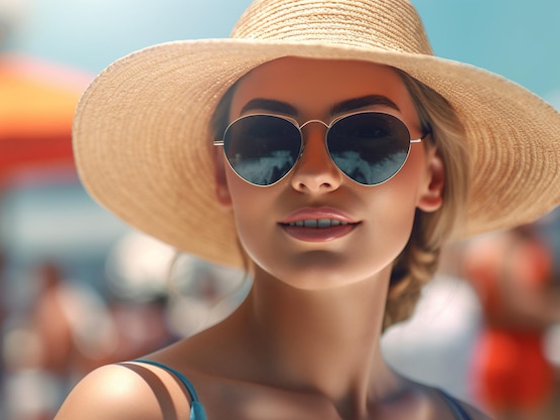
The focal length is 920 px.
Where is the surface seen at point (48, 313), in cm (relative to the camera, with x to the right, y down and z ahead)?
(-155, 70, 620)

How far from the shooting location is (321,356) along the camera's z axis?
193 cm

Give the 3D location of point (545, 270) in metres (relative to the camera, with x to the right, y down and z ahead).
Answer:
(1.60, 0.36, 5.57)

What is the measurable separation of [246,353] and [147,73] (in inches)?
23.7

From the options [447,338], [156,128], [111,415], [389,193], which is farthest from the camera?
[447,338]

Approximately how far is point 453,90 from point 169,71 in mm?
584

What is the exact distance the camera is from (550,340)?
546 cm

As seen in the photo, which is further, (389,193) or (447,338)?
(447,338)

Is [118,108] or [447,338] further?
[447,338]

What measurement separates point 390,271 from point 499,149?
39 centimetres

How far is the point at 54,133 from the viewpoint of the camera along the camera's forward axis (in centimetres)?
567

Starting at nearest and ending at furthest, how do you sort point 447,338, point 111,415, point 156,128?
point 111,415, point 156,128, point 447,338

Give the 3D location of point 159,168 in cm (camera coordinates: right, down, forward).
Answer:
(-30, -10, 231)

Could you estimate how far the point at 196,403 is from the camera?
5.33ft

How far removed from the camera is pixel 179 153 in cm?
226

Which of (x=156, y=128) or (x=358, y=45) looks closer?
(x=358, y=45)

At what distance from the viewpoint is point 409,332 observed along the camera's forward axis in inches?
149

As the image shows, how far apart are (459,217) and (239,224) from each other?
2.02ft

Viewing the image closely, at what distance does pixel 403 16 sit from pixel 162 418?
0.97 meters

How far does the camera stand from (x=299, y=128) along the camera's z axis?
175 centimetres

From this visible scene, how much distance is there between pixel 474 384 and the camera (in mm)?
5267

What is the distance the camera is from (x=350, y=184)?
5.73 ft

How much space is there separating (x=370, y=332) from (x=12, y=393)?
4362 millimetres
